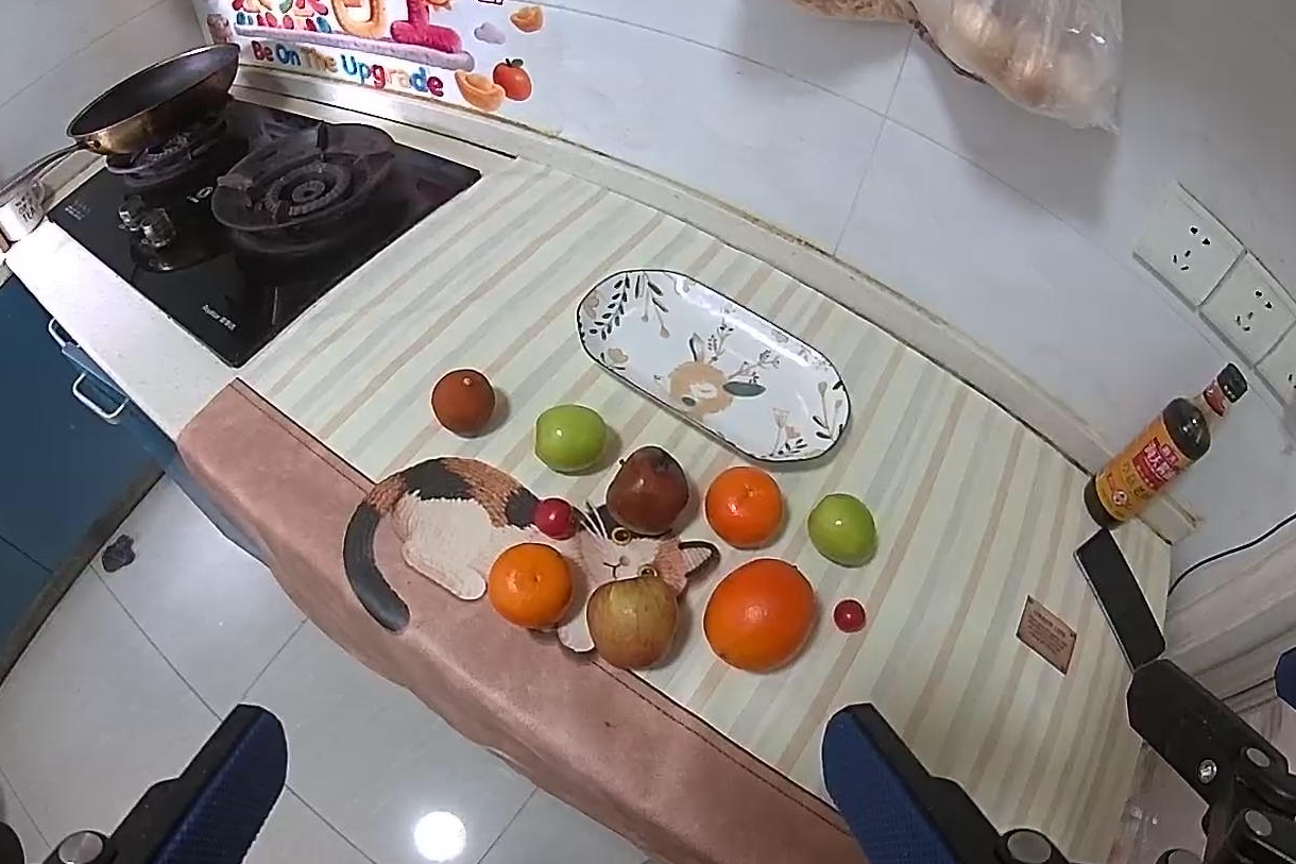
Can the hand, opened 6 in, get around the red-green apple? True or false?
Answer:
true
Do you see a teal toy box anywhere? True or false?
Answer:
false
Give a pixel on the empty oval patterned plate, and its distance along the optical axis in inches.
Answer:
(714, 370), 23.7 in
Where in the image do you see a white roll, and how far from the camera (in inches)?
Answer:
I can't spot any white roll.
Point to a dark red pear-like fruit, then give the depth in inches.
Answer:
(647, 492), 19.2 in
